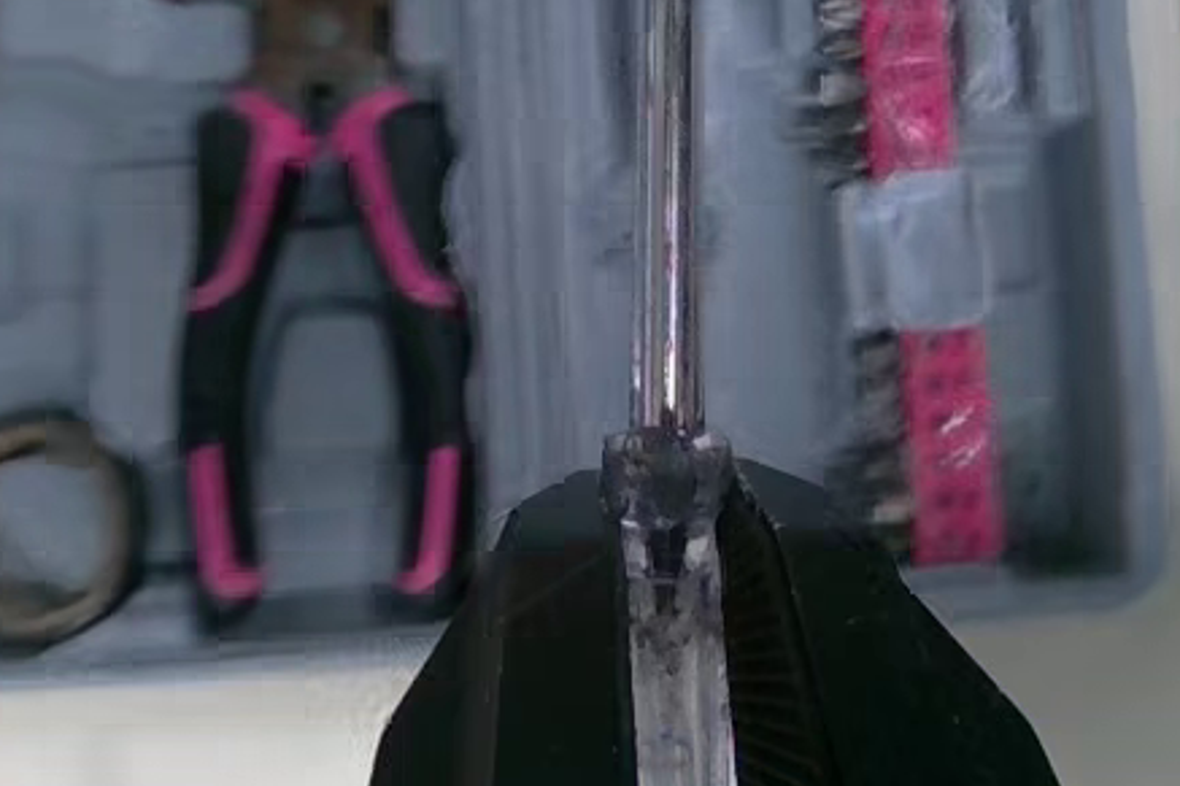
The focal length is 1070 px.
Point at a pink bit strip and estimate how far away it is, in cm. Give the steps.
Pixel: (279, 136)
Endpoints: (238, 294), (278, 106)
Size in the image = √((278 − 238)² + (294 − 106)²) = 192 px
Physical size ≈ 3.7 cm
Distance from the camera = focal length × physical size ÷ size in the image = 1070 × 3.7 ÷ 192 = 20.6 cm
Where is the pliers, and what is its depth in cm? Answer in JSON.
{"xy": [322, 95], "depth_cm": 20.5}
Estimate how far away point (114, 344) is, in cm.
20.4
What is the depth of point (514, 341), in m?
0.20
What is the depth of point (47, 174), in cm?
20.4
